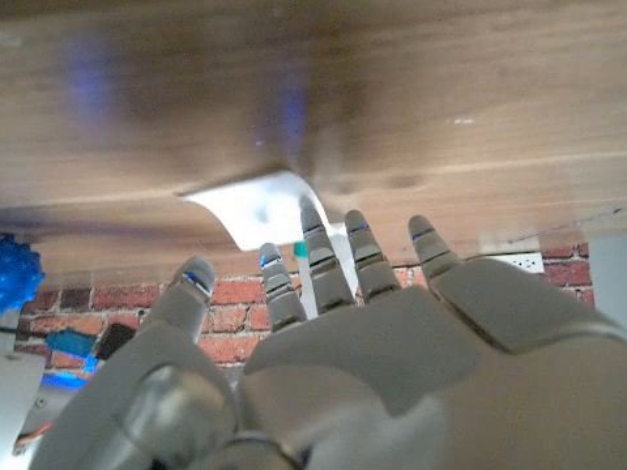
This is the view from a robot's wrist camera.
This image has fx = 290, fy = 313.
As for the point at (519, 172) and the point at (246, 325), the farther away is the point at (246, 325).
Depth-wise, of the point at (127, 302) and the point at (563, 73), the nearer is the point at (563, 73).
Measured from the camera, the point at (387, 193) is 20.5 cm away.
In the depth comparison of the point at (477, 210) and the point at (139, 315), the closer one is the point at (477, 210).
